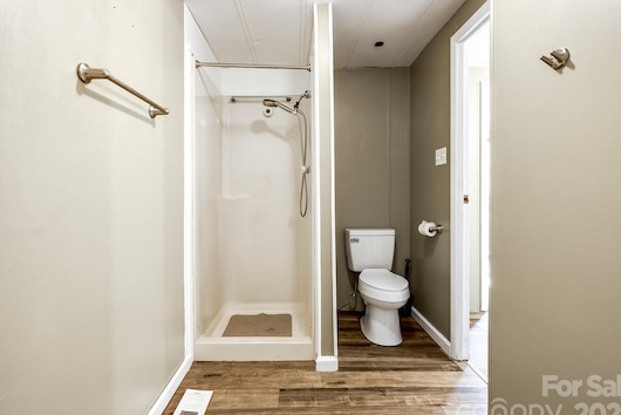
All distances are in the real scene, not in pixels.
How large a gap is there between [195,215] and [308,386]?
121cm

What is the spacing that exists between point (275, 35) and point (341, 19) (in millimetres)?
475

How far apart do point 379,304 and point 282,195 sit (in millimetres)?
1233

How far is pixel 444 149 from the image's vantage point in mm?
2046

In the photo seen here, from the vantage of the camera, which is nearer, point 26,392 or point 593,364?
point 26,392

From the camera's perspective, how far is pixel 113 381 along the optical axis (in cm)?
102

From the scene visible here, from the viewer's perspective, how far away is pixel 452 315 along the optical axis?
1.99 metres

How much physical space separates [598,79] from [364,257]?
1878mm

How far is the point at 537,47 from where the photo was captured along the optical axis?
970mm

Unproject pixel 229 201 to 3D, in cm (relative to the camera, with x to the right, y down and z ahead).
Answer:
(-77, -7, 264)

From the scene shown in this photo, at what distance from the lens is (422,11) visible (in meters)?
1.81

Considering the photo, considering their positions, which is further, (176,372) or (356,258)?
(356,258)

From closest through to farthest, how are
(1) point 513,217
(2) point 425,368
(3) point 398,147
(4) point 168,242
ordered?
(1) point 513,217
(4) point 168,242
(2) point 425,368
(3) point 398,147

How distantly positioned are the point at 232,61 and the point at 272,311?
7.31 ft

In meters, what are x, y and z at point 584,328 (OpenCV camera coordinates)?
(0.74, 0.33, 0.88)

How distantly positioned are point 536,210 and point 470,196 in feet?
6.07

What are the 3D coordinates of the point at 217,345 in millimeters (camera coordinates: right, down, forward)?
(-617, 890, 1883)

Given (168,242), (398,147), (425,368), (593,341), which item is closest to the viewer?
(593,341)

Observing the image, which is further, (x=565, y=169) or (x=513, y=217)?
(x=513, y=217)

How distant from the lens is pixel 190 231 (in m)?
1.75

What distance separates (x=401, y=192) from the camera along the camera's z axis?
268 centimetres

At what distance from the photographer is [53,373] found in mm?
753

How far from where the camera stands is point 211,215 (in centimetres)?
225
